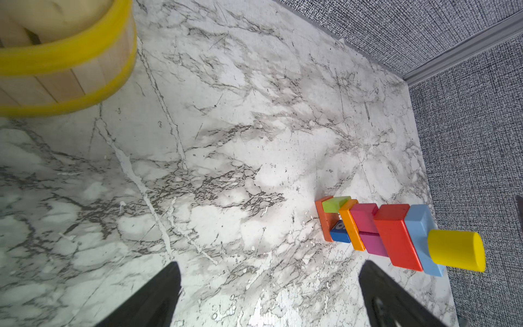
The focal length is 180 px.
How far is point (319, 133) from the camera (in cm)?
32.1
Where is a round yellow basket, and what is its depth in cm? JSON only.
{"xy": [58, 76], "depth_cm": 12.0}
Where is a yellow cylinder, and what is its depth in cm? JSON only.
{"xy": [456, 249], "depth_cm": 15.6}
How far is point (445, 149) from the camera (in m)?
0.578
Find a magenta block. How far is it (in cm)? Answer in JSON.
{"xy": [364, 211], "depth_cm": 22.0}
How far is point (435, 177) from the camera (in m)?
0.600
